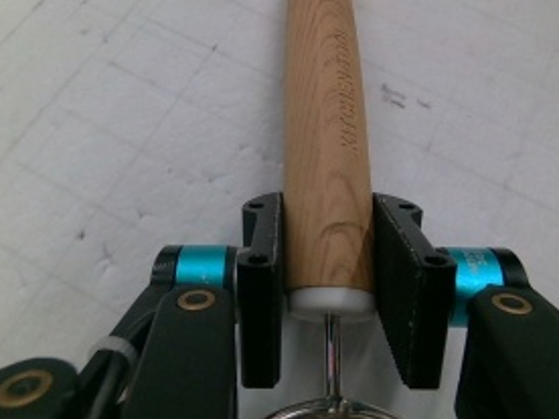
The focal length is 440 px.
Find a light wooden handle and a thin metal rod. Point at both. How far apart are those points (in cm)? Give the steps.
Light wooden handle: pixel (329, 187), depth ≈ 8.6 cm
Thin metal rod: pixel (331, 318), depth ≈ 8.1 cm
Difference in the image plane ≈ 2.4 cm
Depth difference = 8.6 - 8.1 = 0.5 cm
Total distance = √(difference in the image plane² + depth difference²) = √(2.4² + 0.5²) = 2.5 cm
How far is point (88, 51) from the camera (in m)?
0.13
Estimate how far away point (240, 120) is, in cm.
12.5
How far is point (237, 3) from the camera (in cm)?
14.1
